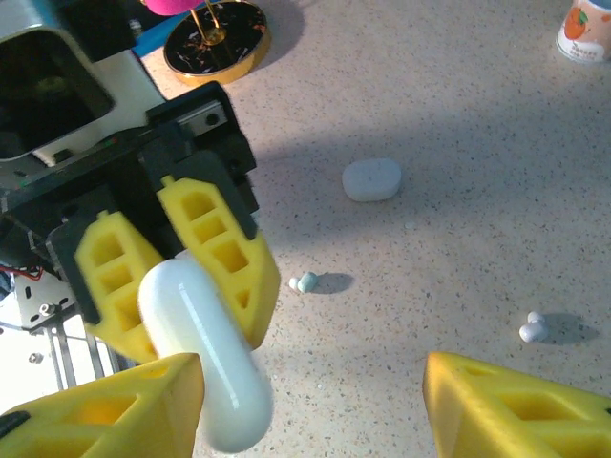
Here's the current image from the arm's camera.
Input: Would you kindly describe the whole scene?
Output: A black robot gripper reaches in from the left over a speckled, light-coloured surface, with a smooth white elongated object at its fingertips. A pale rounded object and two small knobbly items rest on the surface, while a round black-and-gold base and part of a container with an orange fruit picture appear near the top. Another pair of yellow fingers frames the bottom of the view.
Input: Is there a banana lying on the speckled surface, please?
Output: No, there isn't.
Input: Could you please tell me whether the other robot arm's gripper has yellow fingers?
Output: Yes, the gripper on the other arm has yellow fingers.
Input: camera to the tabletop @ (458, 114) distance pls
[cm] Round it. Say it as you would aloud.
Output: forty-two centimetres
